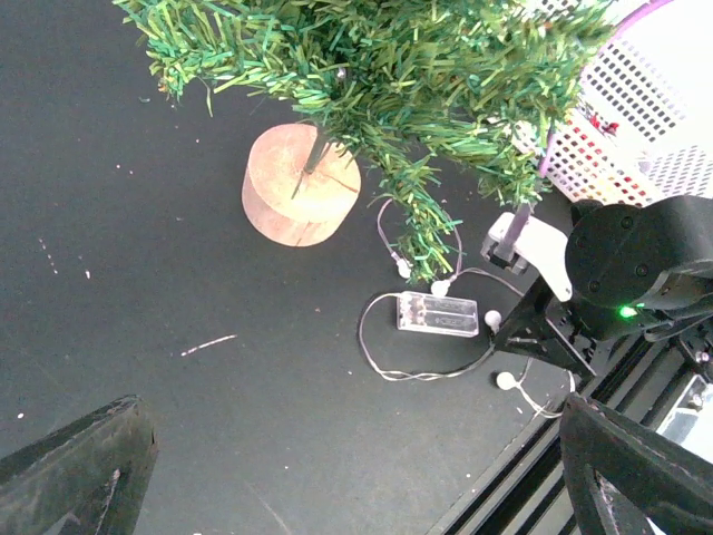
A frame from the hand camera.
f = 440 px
How much distance separates the camera from the spot at pixel (603, 183)? Answer in centimeters. Digits only. 46.7
Quick check: how far is the spot at pixel (386, 116) from the spot at pixel (380, 44)? Answer in centimeters. Digits only. 3.7
the spot at pixel (245, 326) further from lens than the spot at pixel (386, 116) yes
What's the depth to the spot at pixel (653, 321)? Answer in centimeters. Digits only. 29.5
